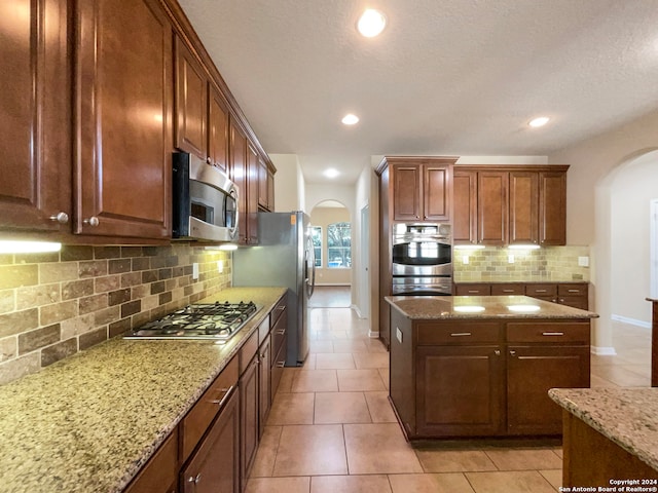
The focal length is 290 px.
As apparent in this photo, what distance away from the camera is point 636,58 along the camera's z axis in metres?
2.03

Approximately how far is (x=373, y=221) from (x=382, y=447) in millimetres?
2929

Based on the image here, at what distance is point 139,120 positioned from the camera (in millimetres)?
1093

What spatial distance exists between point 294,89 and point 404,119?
1.21 m

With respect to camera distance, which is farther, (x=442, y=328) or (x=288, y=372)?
(x=288, y=372)

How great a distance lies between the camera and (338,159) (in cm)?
448

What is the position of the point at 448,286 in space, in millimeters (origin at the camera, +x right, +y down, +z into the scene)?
(1471, 486, 3592)

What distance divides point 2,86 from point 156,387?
0.87 metres

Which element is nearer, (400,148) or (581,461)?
(581,461)

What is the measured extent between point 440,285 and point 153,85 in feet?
11.1

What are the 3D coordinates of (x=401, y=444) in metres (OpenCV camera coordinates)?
(0.48, 1.32, 1.95)

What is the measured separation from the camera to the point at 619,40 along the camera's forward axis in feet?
6.10

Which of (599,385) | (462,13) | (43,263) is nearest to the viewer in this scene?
(43,263)

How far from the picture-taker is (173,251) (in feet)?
6.51

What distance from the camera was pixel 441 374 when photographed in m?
1.88

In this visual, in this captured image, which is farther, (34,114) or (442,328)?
(442,328)

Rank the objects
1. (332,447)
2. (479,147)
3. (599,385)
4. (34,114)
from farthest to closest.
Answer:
(479,147) → (599,385) → (332,447) → (34,114)

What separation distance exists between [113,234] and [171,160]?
498mm

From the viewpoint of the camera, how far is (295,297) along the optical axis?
3119 millimetres

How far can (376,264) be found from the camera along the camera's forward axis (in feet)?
14.0

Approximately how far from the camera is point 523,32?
5.82 ft

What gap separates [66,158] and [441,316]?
191 centimetres

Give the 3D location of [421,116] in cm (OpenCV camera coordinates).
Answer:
(92, -131, 294)
